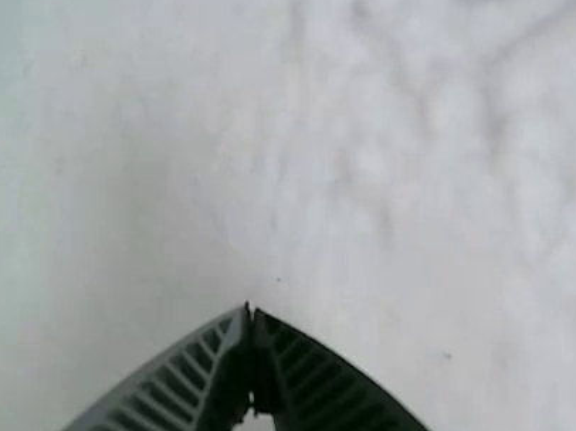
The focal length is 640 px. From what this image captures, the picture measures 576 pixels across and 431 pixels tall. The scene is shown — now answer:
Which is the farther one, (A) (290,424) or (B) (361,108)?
(B) (361,108)

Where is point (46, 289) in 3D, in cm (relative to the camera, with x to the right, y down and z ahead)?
(-7.8, 2.4, 20.8)

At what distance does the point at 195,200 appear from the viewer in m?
0.196

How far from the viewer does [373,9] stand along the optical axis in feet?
0.625

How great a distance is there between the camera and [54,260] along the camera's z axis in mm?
210

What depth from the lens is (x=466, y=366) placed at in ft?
0.509

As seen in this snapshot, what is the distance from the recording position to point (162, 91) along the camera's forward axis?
21.2cm

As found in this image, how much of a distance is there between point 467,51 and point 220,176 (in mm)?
80

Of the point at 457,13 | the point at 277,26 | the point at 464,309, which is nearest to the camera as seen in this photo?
the point at 464,309

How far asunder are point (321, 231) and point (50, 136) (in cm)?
10.9

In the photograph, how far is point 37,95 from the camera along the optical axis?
233 mm

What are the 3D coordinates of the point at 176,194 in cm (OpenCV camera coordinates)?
(-3.5, -0.6, 19.9)

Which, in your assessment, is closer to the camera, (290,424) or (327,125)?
(290,424)

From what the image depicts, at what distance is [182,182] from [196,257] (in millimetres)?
25

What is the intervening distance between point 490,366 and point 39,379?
134mm

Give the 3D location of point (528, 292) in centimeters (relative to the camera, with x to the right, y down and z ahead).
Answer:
(5.8, 1.9, 15.4)

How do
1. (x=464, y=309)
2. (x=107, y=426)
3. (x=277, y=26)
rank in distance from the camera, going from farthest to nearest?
(x=277, y=26)
(x=464, y=309)
(x=107, y=426)

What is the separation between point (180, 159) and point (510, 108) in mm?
99

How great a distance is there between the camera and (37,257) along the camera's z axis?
0.213m

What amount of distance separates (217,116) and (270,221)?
40 mm

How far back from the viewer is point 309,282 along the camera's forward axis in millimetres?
175

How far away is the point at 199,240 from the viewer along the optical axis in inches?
7.55

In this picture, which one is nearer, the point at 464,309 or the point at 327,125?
the point at 464,309
